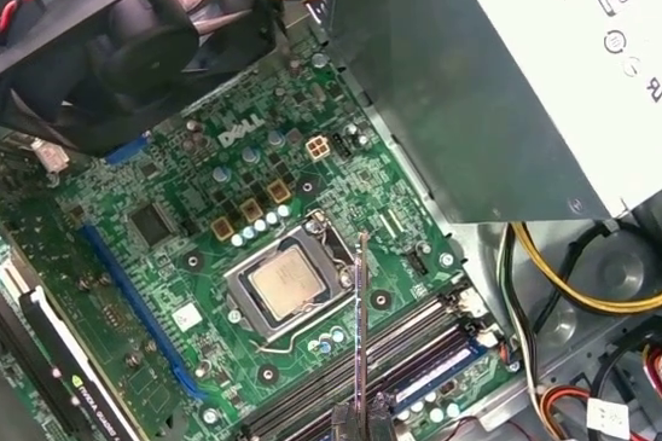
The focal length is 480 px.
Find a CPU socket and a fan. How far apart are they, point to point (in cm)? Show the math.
CPU socket: at (289, 285), depth ≈ 26.0 cm
Fan: at (114, 48), depth ≈ 14.9 cm
Gap across the image ≈ 9.7 cm
Depth gap = 26.0 - 14.9 = 11.1 cm
Straight-line distance = sqrt(gap across the image^2 + depth gap^2) = sqrt(9.7^2 + 11.1^2) = 14.7 cm
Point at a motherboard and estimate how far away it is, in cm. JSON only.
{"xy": [157, 290], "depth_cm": 26.3}
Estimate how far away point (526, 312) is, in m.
0.28
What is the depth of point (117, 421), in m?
0.19
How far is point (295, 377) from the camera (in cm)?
26.8
